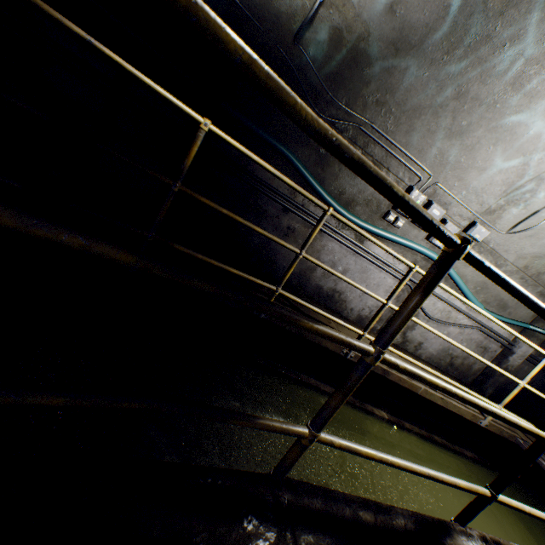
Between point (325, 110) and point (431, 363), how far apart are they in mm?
4871

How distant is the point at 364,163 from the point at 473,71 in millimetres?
3559

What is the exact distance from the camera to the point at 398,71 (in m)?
3.17

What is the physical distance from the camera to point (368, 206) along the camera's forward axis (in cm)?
415

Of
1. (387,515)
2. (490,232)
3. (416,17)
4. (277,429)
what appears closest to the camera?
(277,429)

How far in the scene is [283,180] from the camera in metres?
2.39

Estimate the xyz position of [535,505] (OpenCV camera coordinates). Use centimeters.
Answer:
(441, 391, 457)

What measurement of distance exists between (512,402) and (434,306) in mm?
3238

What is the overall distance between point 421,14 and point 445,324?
180 inches

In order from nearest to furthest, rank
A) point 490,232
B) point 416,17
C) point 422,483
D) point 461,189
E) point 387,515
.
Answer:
point 387,515
point 416,17
point 422,483
point 461,189
point 490,232

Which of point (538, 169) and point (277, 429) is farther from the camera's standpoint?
point (538, 169)

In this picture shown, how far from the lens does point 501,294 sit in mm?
4891

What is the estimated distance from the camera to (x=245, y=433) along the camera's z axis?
8.69 ft

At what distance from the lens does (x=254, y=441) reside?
262 centimetres

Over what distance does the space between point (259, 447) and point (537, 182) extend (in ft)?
16.1

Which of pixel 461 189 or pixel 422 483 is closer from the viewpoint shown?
pixel 422 483

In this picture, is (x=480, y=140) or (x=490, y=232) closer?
(x=480, y=140)

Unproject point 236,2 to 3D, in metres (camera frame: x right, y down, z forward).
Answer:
(-0.35, -2.64, 2.66)

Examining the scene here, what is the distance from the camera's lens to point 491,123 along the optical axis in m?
3.36

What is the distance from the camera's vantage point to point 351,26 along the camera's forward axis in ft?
9.45

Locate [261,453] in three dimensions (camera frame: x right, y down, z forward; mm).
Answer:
(-99, 1690, 2545)

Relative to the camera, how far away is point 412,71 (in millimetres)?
3145

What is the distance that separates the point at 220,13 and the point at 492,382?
723 cm
